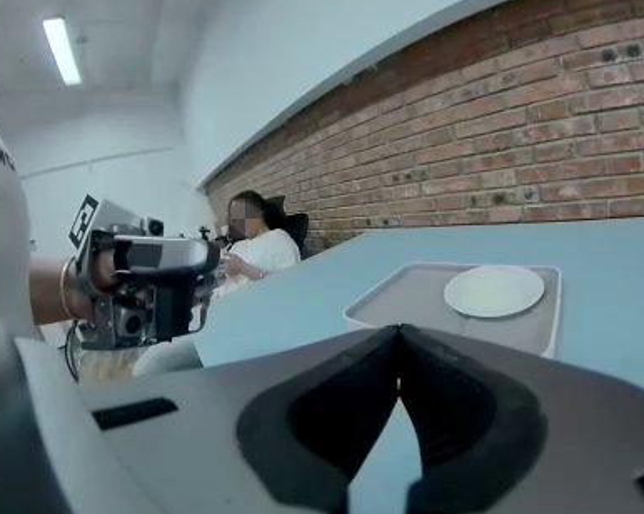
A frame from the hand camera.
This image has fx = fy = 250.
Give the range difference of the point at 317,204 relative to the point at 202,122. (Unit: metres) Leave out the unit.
-1.017

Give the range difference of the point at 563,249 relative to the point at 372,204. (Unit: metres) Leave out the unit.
-0.716

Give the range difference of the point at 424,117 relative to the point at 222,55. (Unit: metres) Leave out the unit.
-0.926

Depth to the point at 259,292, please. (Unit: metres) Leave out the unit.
0.749

